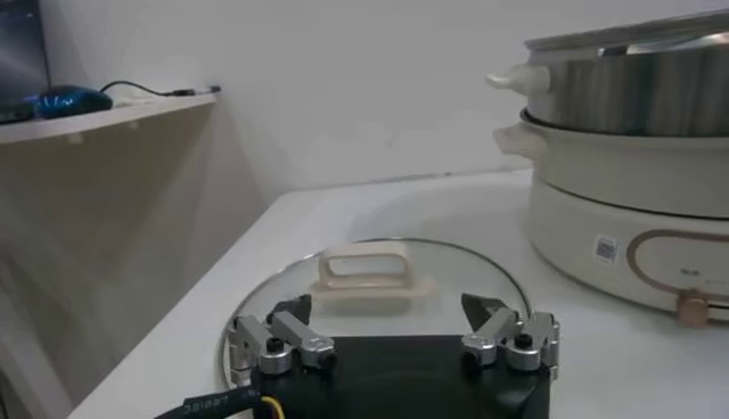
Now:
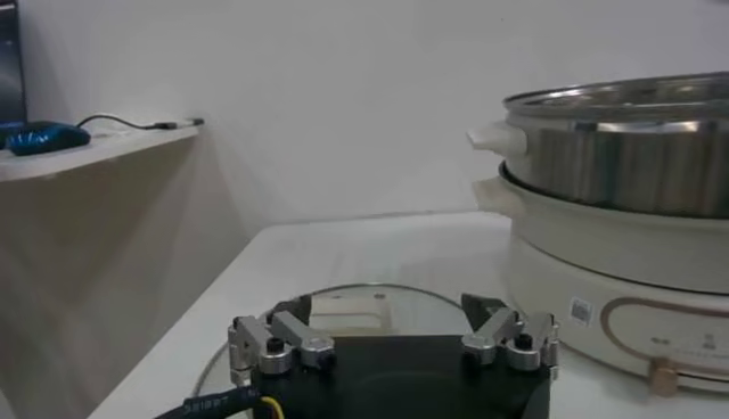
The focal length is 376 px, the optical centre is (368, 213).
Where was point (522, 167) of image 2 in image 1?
[545, 106]
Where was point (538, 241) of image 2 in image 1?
[561, 182]
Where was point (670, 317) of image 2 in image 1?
[701, 246]
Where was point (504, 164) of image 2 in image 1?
[525, 110]
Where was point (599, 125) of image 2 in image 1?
[629, 48]
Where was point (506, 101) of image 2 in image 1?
[527, 42]
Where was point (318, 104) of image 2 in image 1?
[333, 66]
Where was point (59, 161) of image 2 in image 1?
[84, 120]
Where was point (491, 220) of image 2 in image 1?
[511, 179]
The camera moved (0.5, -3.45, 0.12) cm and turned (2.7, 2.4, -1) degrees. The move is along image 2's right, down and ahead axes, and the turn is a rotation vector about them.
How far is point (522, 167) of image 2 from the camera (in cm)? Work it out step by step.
Match in image 1: (545, 106)
Lens distortion: small
Corrected for the turn = (545, 106) rotated by (-2.7, -2.4, 1) degrees = (526, 130)
Disparity in y = 130 − 167 = -37 px
Pixels from centre = 130 − 213 = -83 px
Depth = (focal length × move down − pixels from centre × move ahead) / disparity = (376 × (-3.45) − (-83) × 0.12) / (-37) = (-1297.2 − (-9.96)) / (-37) = -1287.24 / (-37) = 34.8 cm
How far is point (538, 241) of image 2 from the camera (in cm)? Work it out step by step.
Match in image 1: (561, 182)
Lens distortion: small
Corrected for the turn = (561, 182) rotated by (-2.7, -2.4, 1) degrees = (541, 203)
Disparity in y = 203 − 241 = -38 px
Pixels from centre = 203 − 213 = -10 px
Depth = (focal length × move down − pixels from centre × move ahead) / disparity = (376 × (-3.45) − (-10) × 0.12) / (-38) = (-1297.2 − (-1.2)) / (-38) = -1296 / (-38) = 34.1 cm
